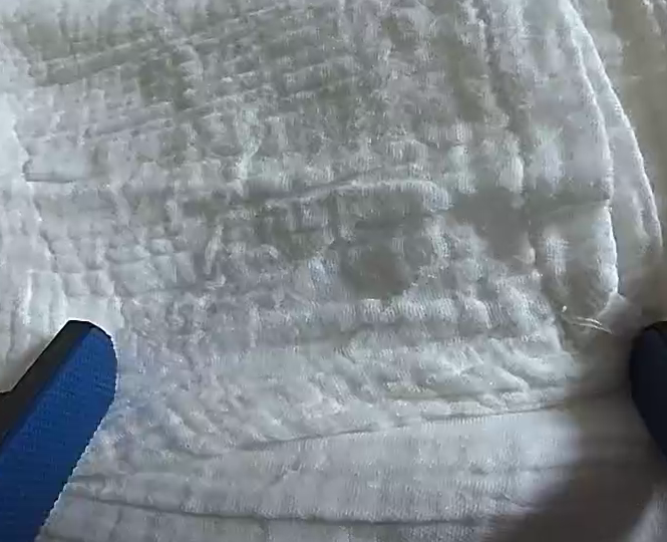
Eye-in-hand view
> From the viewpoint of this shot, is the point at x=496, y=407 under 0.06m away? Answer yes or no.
No
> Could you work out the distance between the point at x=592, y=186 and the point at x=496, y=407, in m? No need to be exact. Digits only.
0.04
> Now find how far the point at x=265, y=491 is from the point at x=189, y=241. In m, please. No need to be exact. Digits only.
0.05
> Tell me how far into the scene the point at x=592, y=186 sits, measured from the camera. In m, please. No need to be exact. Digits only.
0.10
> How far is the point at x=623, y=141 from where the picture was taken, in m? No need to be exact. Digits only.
0.10
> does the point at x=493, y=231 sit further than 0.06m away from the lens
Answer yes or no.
Yes
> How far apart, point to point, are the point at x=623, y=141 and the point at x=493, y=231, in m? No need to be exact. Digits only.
0.03
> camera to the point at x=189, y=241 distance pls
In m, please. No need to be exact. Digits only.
0.12
